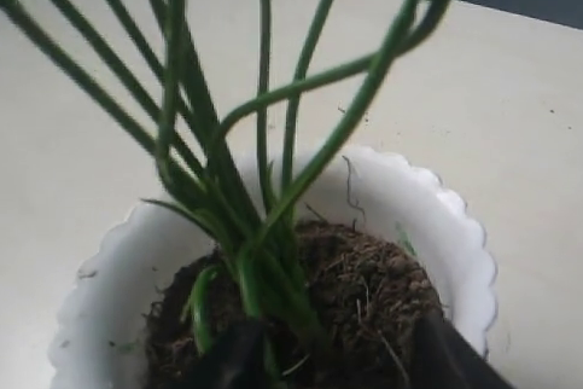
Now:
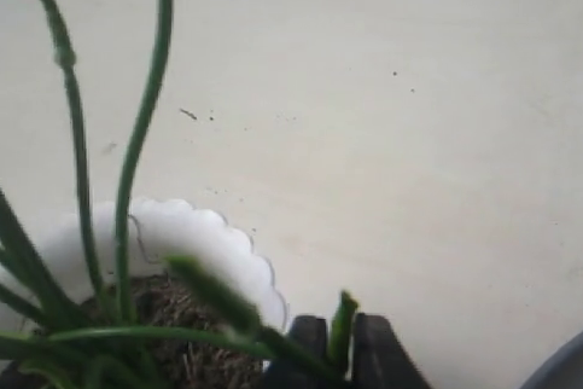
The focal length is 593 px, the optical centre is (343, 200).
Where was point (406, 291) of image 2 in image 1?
[551, 298]
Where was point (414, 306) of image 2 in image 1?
[560, 312]
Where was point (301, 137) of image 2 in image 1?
[447, 150]
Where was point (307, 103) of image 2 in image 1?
[454, 124]
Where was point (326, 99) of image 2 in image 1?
[474, 123]
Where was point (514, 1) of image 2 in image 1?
out of view
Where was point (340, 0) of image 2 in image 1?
[492, 46]
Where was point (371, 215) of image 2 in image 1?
[516, 226]
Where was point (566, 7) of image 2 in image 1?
out of view
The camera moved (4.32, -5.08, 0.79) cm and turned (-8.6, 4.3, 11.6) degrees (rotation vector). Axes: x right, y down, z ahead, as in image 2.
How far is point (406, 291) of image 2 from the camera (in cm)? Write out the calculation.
Same point in image 1: (551, 298)
Lens distortion: small
Corrected for the turn = (551, 298) rotated by (8.6, -4.3, -11.6) degrees = (507, 170)
Shift in y = 170 - 291 = -121 px
Pixels from centre = 170 - 200 = -30 px
Depth = (focal length * move down - pixels from centre * move ahead) / shift = (593 * (-5.08) - (-30) * 0.79) / (-121) = (-3012.44 - (-23.7)) / (-121) = -2988.74 / (-121) = 24.7 cm
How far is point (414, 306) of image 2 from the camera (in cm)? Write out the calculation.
Same point in image 1: (560, 312)
Lens distortion: small
Corrected for the turn = (560, 312) rotated by (8.6, -4.3, -11.6) degrees = (517, 181)
Shift in y = 181 - 306 = -125 px
Pixels from centre = 181 - 200 = -19 px
Depth = (focal length * move down - pixels from centre * move ahead) / shift = (593 * (-5.08) - (-19) * 0.79) / (-125) = (-3012.44 - (-15.01)) / (-125) = -2997.43 / (-125) = 24.0 cm
